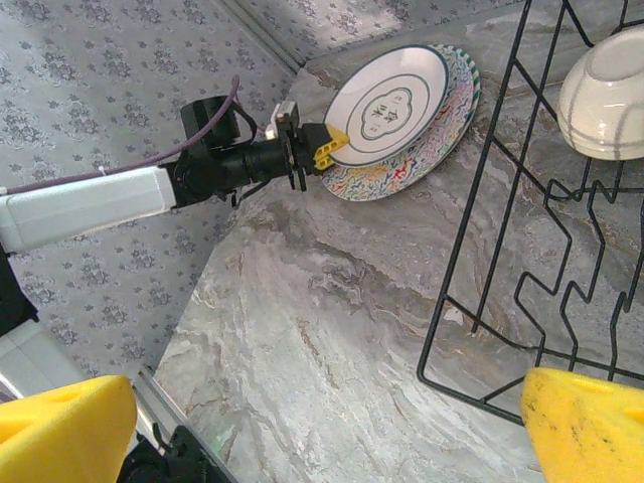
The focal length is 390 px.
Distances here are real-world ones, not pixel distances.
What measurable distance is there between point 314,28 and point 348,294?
0.558 metres

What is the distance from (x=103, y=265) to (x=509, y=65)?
701mm

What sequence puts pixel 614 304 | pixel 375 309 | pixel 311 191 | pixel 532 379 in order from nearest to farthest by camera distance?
pixel 532 379
pixel 614 304
pixel 375 309
pixel 311 191

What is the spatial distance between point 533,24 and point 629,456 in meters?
0.568

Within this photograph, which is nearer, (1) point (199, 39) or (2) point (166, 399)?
(2) point (166, 399)

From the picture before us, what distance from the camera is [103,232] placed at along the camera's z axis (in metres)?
0.701

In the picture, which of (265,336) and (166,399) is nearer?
(265,336)

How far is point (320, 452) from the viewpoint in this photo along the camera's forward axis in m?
0.444

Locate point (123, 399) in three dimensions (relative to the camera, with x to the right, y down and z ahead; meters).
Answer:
(-0.046, 0.036, 0.089)

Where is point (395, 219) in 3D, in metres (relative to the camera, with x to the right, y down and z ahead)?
(0.094, -0.029, 0.508)

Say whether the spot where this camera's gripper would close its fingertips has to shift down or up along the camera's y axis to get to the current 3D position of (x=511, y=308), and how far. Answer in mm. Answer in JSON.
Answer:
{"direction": "down", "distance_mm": 28}

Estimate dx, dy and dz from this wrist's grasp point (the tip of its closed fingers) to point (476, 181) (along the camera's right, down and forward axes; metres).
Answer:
(0.122, -0.084, 0.222)

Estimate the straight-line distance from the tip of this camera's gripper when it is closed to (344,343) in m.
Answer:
0.400

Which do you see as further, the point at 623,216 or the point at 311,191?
the point at 311,191

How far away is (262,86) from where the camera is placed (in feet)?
2.837

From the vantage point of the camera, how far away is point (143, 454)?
0.470m

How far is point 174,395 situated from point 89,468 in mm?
669

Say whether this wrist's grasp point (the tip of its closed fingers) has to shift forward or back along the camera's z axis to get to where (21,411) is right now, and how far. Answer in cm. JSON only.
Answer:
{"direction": "back", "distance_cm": 2.1}

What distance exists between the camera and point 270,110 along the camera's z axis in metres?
0.891

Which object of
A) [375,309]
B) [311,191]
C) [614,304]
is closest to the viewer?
[614,304]

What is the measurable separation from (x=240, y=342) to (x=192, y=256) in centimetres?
28.5

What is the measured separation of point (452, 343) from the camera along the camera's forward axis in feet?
1.301

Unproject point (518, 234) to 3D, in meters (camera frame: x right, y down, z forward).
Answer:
(0.198, -0.007, 0.396)

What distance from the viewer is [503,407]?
0.344 meters

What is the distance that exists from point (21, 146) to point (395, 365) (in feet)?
2.112

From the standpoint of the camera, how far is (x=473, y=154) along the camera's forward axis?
18.52 inches

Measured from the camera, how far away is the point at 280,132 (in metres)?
0.530
